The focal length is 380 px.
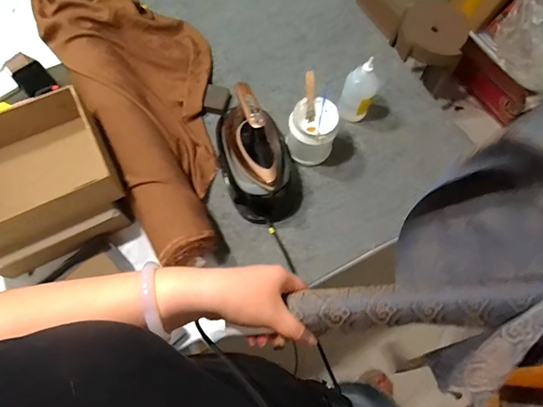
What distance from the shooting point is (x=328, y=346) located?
1434 millimetres

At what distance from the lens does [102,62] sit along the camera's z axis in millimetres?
946

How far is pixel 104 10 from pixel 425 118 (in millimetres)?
889

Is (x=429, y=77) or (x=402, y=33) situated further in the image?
(x=429, y=77)

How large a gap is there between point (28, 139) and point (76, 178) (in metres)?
0.127

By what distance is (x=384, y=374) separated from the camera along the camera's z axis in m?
1.380

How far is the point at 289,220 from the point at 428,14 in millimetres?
1164

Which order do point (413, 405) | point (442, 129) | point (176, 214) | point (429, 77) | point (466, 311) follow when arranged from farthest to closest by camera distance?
point (429, 77) > point (413, 405) > point (442, 129) > point (176, 214) > point (466, 311)

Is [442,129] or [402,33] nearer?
[442,129]

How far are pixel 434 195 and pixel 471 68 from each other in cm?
142.4

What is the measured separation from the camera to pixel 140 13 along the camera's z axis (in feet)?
3.518

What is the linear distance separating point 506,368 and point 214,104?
0.809 m

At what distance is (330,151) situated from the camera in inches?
37.07

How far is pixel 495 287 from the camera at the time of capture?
1.392 feet

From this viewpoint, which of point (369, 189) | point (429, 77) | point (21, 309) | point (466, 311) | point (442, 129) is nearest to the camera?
point (21, 309)

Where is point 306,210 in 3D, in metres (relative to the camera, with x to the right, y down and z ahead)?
(0.084, 0.016, 0.916)

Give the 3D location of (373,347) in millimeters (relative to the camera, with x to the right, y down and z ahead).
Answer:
(377, 536, 1412)

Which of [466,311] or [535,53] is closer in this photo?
[466,311]

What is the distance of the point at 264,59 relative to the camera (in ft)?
3.430

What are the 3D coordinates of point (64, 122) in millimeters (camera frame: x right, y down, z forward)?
(-447, -176, 825)

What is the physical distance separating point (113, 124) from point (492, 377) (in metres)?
0.815

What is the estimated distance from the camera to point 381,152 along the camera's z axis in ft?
3.235

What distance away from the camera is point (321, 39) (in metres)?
1.090
